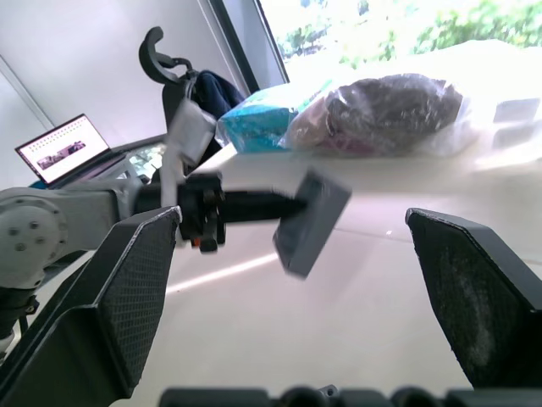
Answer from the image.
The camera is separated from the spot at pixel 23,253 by 226 mm.
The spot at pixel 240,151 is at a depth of 773 mm.
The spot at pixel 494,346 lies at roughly 65 mm from the camera.
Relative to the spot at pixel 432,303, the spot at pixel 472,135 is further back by 349 mm.
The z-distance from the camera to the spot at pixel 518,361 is 60 mm.
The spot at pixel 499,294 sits 64 mm from the camera.
